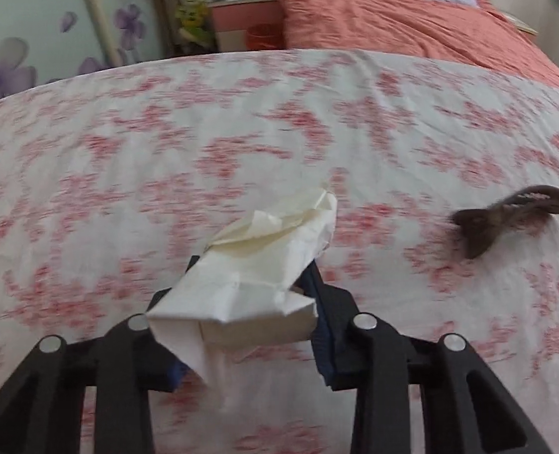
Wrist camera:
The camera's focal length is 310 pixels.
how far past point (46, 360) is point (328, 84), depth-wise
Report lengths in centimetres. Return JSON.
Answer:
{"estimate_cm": 17.8}
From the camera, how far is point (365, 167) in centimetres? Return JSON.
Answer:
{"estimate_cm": 17.7}
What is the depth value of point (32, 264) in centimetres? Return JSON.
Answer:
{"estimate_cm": 14.2}
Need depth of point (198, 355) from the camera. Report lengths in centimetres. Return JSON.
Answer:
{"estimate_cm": 7.6}
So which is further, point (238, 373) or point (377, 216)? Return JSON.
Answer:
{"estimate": "point (377, 216)"}
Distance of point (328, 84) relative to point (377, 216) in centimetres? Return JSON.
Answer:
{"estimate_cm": 13.8}
